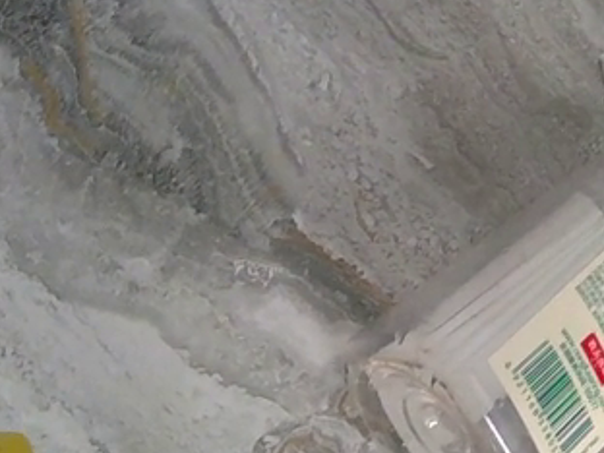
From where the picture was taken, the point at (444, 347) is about 17.3 centimeters away.
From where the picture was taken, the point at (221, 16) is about 22.7 centimeters away.
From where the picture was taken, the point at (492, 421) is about 17.0 centimeters away.
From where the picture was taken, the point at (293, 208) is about 22.9 centimeters away.
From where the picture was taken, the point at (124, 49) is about 21.5 centimeters away.
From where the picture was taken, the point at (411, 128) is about 24.8 centimeters away.
